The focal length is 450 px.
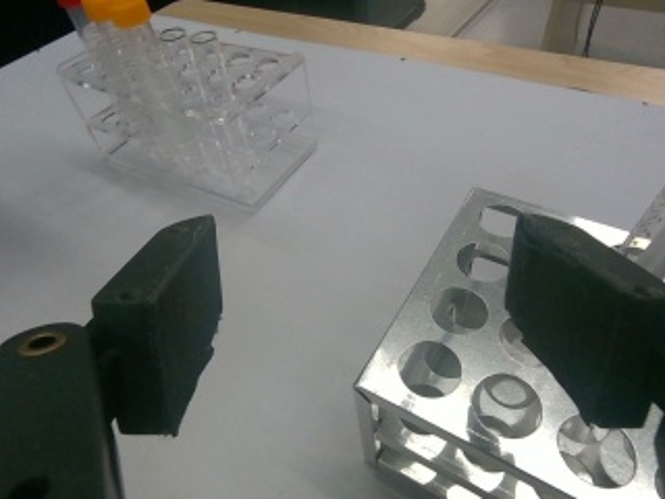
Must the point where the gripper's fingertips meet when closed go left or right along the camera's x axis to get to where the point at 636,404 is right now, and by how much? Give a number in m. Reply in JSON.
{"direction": "right", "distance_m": 0.041}

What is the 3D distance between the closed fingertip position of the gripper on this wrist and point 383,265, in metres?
0.149

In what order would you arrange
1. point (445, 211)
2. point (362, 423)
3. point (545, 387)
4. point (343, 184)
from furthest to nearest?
point (343, 184) → point (445, 211) → point (362, 423) → point (545, 387)

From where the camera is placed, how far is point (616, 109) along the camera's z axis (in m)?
0.339

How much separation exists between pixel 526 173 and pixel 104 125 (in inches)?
11.90

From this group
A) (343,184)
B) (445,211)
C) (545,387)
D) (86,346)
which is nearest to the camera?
(86,346)

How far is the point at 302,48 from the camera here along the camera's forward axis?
1.495ft

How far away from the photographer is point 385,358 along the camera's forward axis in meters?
0.141

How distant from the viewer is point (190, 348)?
3.23 inches

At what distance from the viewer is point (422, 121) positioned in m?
0.351

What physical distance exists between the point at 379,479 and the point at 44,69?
1.734 feet

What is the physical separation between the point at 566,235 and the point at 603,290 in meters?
0.018

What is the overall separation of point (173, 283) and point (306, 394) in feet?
0.494

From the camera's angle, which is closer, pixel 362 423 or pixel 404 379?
pixel 404 379

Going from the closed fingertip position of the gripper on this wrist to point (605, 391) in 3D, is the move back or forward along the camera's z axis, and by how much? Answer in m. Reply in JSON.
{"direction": "back", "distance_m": 0.039}

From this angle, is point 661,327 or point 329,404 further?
point 329,404

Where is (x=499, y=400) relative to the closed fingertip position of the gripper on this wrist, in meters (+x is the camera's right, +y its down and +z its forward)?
(0.039, 0.036, 0.016)

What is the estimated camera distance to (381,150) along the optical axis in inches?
13.07

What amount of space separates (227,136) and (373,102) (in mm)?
158

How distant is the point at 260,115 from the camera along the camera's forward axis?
12.19 inches

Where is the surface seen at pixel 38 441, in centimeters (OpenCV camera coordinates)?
(-3.3, 2.2, 5.1)

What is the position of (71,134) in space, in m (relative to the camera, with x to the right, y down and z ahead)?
(-0.225, -0.100, 0.388)

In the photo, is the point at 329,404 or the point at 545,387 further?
the point at 329,404

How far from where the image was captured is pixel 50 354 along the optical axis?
0.211ft

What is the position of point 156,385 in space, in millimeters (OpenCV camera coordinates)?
(-27, 21, 70)

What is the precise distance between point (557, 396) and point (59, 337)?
12.4 centimetres

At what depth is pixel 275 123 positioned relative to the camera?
305 mm
